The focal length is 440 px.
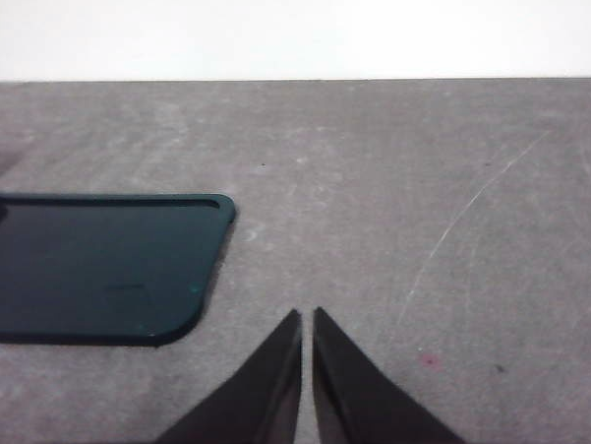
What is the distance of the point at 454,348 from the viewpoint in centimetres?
25.5

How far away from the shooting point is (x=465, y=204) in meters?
0.381

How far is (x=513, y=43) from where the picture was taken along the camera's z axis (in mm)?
636

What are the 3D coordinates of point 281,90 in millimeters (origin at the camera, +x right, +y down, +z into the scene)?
(-20, -195, 653)

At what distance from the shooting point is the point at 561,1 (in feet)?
1.967

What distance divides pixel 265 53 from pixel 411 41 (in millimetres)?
219

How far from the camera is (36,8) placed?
2.189ft

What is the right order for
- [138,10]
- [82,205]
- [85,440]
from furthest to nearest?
[138,10] > [82,205] > [85,440]

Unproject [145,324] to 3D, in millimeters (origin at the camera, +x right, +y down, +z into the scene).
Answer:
(-92, 63, 276)

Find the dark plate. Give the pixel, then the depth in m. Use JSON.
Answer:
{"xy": [91, 263], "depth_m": 0.329}

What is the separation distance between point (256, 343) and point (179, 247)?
0.112 meters

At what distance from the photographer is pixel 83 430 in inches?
8.84

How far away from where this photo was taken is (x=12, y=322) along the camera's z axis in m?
0.282

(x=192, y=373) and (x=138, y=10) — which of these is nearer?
(x=192, y=373)

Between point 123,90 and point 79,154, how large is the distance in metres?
0.223

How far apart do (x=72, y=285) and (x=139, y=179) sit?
15.6 centimetres

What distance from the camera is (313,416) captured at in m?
0.225

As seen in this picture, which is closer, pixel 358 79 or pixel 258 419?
pixel 258 419
